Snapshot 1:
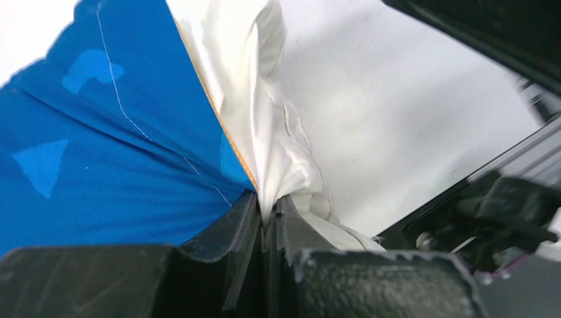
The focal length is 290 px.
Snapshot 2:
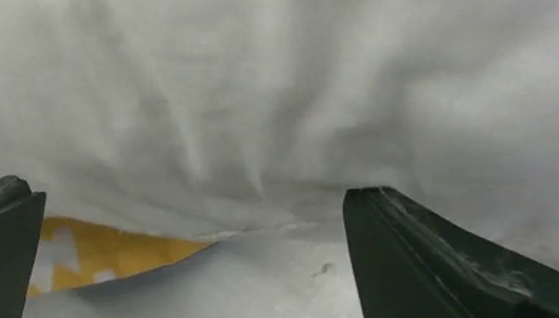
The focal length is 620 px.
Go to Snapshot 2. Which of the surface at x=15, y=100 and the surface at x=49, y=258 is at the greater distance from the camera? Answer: the surface at x=49, y=258
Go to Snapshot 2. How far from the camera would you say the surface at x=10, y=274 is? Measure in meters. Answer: 0.122 m
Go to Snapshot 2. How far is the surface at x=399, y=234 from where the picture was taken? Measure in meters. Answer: 0.114 m
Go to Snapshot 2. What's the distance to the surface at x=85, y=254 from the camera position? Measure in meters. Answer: 0.269 m
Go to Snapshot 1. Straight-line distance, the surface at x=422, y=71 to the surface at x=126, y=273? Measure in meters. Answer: 0.569 m
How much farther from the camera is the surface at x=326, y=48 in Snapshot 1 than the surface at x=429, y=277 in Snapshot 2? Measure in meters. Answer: 0.382 m
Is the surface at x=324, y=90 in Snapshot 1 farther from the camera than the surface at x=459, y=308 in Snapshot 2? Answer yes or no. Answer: yes
